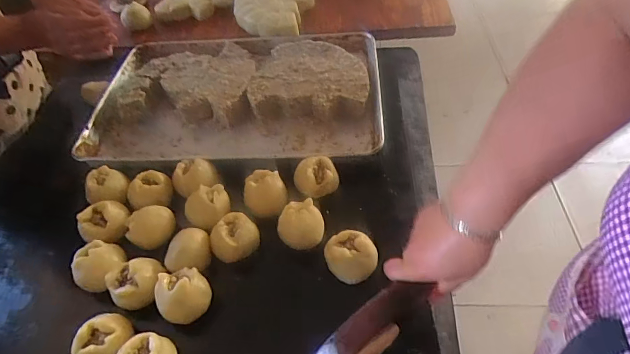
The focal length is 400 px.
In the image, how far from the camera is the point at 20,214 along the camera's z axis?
981mm

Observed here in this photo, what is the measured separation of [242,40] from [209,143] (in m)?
0.31

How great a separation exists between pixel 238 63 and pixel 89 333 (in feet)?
2.05

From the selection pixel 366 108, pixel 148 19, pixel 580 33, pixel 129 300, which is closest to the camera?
pixel 580 33

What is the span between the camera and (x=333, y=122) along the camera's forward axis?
2.699 ft

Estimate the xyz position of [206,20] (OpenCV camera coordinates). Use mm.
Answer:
(-294, -423, 1076)

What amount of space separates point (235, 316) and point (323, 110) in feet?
1.39

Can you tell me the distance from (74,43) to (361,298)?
2.120 ft

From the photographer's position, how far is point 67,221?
3.420 feet

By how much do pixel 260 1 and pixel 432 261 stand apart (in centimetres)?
86.5

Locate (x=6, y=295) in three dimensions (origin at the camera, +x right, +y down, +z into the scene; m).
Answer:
(-0.493, 0.190, 0.637)

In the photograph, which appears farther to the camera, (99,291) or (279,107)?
(279,107)

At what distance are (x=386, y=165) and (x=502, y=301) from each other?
0.76 metres

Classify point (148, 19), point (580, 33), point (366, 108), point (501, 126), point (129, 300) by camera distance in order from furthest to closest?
point (148, 19), point (366, 108), point (129, 300), point (501, 126), point (580, 33)

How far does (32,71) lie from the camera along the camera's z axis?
2.814 feet

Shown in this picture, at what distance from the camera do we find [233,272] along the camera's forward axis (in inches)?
24.91

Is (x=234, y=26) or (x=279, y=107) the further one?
(x=234, y=26)

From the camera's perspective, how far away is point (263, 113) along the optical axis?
32.89 inches

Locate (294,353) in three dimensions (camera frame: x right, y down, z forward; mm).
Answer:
(-30, 266, 603)

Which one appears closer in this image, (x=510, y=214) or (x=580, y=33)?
(x=580, y=33)

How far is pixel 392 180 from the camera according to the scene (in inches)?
28.52

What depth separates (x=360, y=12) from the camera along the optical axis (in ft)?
3.76

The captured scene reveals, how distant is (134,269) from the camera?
1.915 feet
